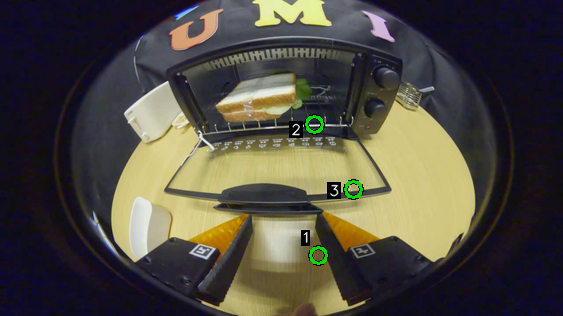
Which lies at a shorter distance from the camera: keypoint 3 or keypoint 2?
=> keypoint 3
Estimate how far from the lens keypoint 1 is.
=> roughly 13.4 centimetres
